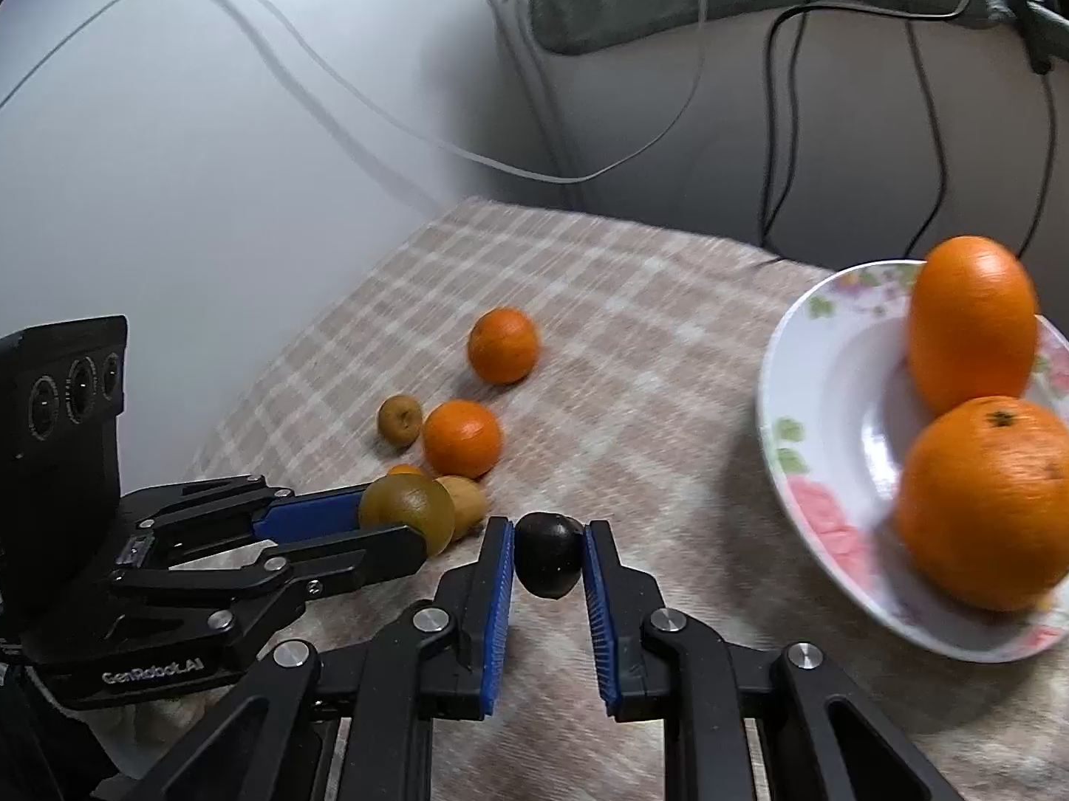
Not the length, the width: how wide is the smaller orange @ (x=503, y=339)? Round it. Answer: 4 cm
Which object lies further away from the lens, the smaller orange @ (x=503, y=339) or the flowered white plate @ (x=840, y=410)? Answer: the smaller orange
